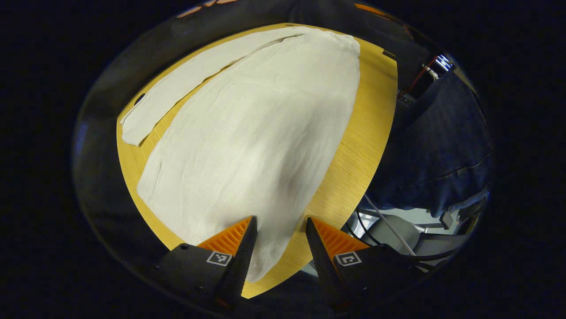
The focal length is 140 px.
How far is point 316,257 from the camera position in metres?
0.09

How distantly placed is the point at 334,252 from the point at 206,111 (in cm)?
23.9

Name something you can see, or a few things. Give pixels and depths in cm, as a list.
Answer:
- trousers (257, 133): 16.5 cm
- table (353, 164): 15.7 cm

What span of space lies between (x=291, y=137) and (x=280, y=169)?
44mm

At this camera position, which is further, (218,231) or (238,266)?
(218,231)

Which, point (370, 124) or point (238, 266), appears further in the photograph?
point (370, 124)

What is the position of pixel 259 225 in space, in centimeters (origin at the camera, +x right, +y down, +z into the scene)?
(-2.5, 7.9, 14.0)

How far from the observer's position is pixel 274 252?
13.2 centimetres

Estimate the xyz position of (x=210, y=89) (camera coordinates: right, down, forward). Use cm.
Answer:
(-12.3, -14.1, 18.8)

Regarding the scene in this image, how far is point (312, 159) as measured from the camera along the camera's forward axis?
0.517ft

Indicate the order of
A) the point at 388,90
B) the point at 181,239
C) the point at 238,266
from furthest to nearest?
the point at 388,90 > the point at 181,239 > the point at 238,266

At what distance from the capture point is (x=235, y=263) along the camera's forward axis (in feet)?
0.21

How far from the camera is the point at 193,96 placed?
0.612 feet

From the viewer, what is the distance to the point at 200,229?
5.44 inches

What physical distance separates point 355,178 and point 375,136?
0.08m

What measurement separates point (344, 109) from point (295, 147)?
99mm

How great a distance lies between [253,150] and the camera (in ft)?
0.53

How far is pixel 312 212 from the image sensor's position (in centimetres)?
14.4
